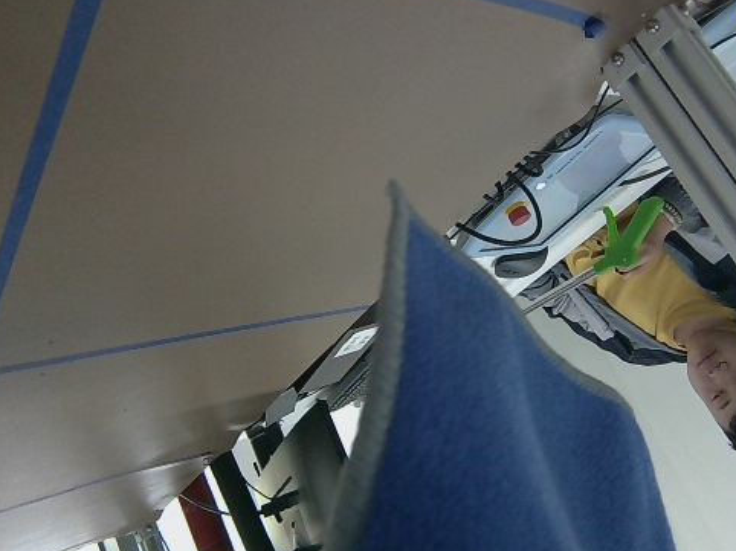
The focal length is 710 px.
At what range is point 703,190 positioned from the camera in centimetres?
48.5

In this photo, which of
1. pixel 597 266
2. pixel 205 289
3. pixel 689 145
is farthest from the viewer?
pixel 597 266

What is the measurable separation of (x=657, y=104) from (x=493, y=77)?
0.123 m

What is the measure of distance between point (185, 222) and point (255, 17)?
0.171 m

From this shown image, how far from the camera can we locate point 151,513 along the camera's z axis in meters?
1.252

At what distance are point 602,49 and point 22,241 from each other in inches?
16.06

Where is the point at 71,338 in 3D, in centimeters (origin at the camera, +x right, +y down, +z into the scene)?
(-22.4, 4.8, 54.9)

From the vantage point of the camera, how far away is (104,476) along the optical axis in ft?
3.039

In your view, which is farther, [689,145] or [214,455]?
[214,455]

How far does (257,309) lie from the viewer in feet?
2.170

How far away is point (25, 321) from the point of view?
1.641ft

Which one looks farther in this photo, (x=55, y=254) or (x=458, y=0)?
(x=55, y=254)

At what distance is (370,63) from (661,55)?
224 mm

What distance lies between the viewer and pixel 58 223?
42.0cm

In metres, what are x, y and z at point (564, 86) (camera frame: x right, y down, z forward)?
(0.151, -0.145, 0.543)

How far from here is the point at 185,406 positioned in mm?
820

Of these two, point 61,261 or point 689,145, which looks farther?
point 689,145

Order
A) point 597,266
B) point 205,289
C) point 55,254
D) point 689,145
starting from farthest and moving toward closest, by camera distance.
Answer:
point 597,266
point 205,289
point 689,145
point 55,254

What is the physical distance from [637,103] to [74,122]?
0.379 m

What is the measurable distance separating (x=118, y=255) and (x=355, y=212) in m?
0.186

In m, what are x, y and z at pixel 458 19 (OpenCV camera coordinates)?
(0.053, -0.148, 0.414)

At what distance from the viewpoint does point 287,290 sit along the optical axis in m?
0.654

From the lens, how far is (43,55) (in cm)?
31.4
